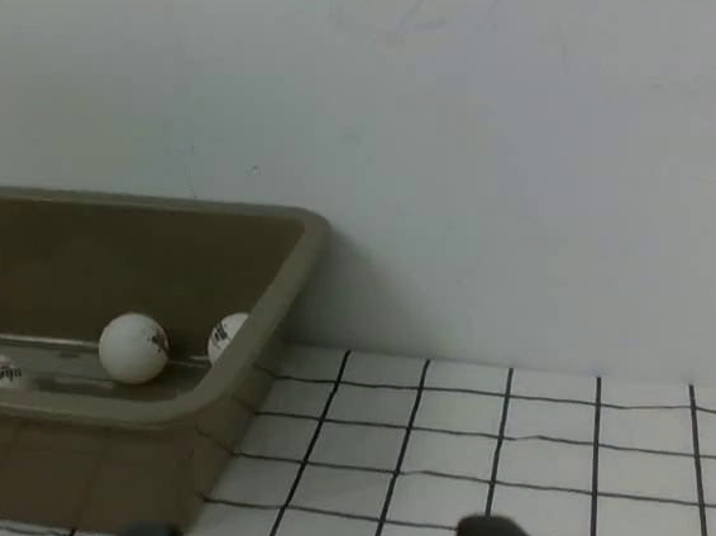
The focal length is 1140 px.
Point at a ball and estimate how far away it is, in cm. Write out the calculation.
Location: (133, 348)
Edge pixels: (133, 312), (133, 383)
Span in the image = 383 − 312 = 71 px
Actual span ≈ 4.0 cm
Depth = focal length × actual span ÷ span in the image = 1140 × 4.0 ÷ 71 = 64.2 cm
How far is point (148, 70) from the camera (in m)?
0.636
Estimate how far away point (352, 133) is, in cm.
61.8
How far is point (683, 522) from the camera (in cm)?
52.6
